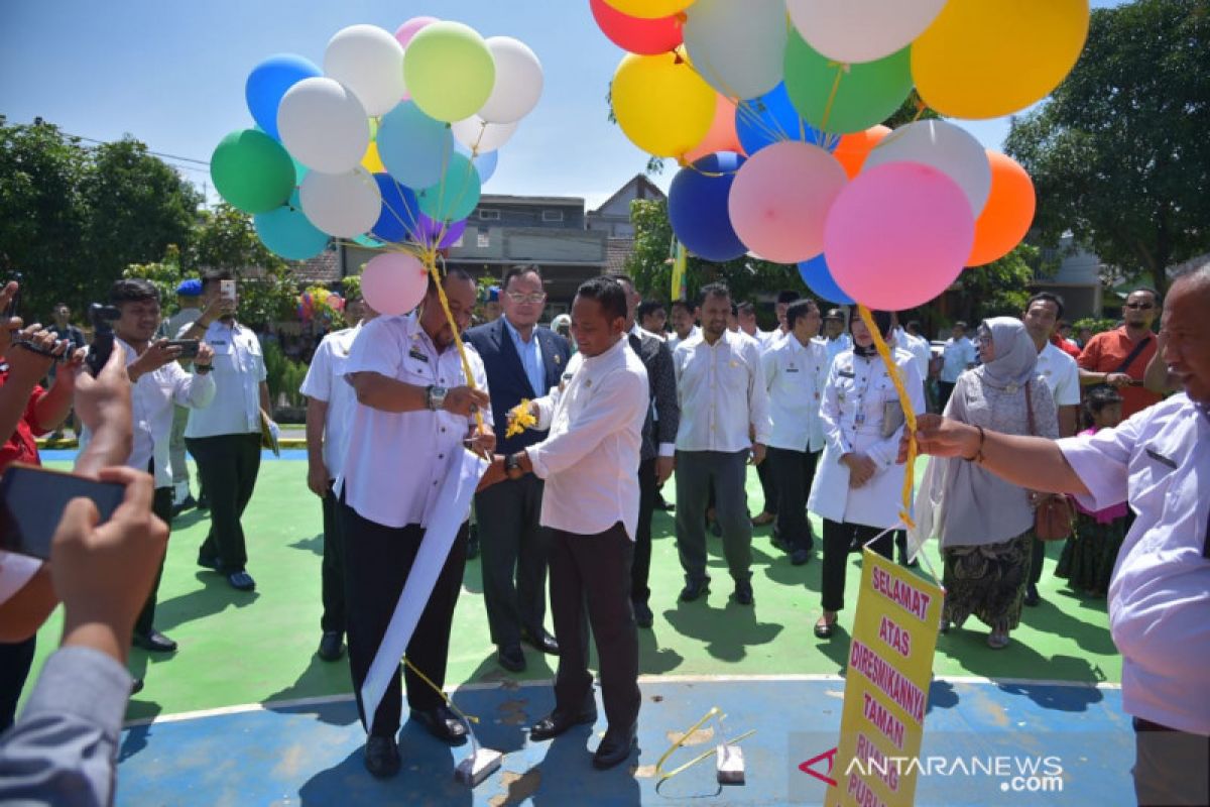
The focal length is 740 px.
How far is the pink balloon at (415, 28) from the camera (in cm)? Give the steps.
Opposite edges: (400, 44), (433, 17)
Physical size ~ 20.7 cm
Size in the image = sqrt((433 - 400)**2 + (44 - 17)**2) = 43 px
Depth = focal length * physical size / size in the image = 740 * 20.7 / 43 = 356.2 cm
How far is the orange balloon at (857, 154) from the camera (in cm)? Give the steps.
Opposite edges: (888, 127), (848, 178)
Physical size ~ 24.6 cm
Size in the image = sqrt((888 - 848)**2 + (178 - 127)**2) = 65 px
Depth = focal length * physical size / size in the image = 740 * 24.6 / 65 = 280.1 cm
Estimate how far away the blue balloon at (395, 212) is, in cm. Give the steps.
Opposite edges: (389, 174), (389, 243)
Physical size ~ 31.8 cm
Size in the image = 243 - 174 = 69 px
Depth = focal length * physical size / size in the image = 740 * 31.8 / 69 = 341.0 cm
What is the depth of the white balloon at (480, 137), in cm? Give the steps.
Opposite edges: (451, 127), (509, 139)
Physical size ~ 28.9 cm
Size in the image = sqrt((509 - 451)**2 + (139 - 127)**2) = 59 px
Depth = focal length * physical size / size in the image = 740 * 28.9 / 59 = 362.5 cm
